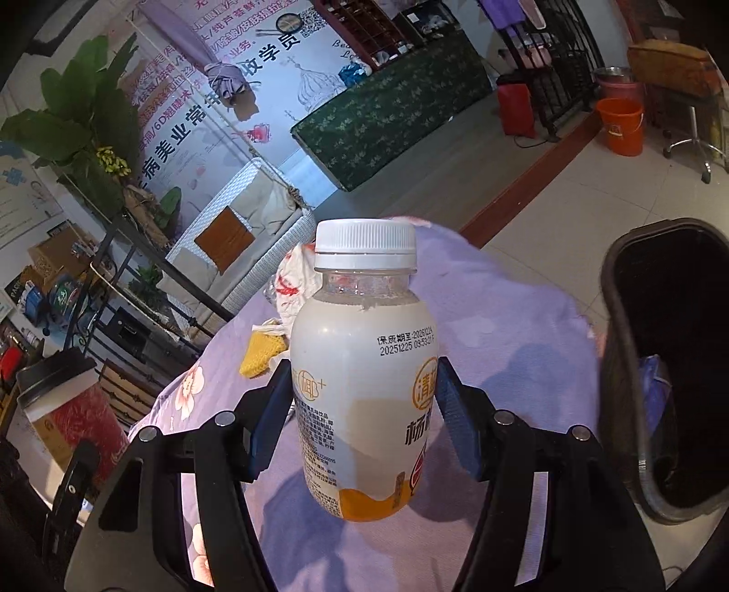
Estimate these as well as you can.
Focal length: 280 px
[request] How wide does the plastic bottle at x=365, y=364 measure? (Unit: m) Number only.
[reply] 0.052
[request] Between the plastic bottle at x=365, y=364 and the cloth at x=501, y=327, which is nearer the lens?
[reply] plastic bottle
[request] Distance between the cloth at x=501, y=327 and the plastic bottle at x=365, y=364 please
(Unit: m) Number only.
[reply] 0.157
